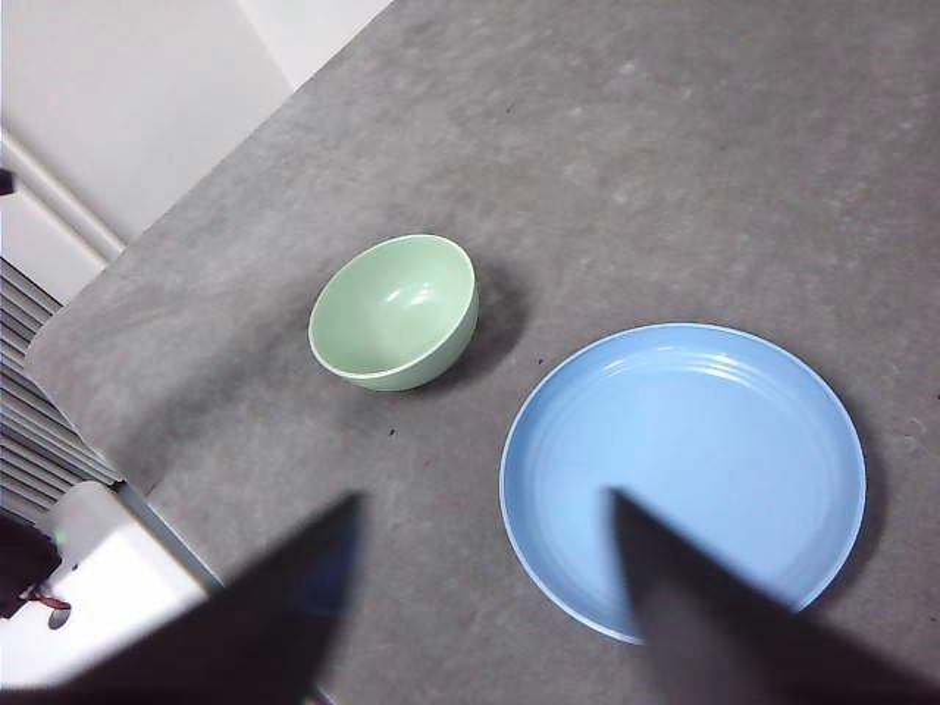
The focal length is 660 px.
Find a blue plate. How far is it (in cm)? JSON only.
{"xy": [702, 419], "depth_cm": 41.0}
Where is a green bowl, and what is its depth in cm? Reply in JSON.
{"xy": [392, 319], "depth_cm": 55.8}
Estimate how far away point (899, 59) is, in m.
0.54
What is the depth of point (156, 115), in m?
1.30
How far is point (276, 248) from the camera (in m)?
0.67
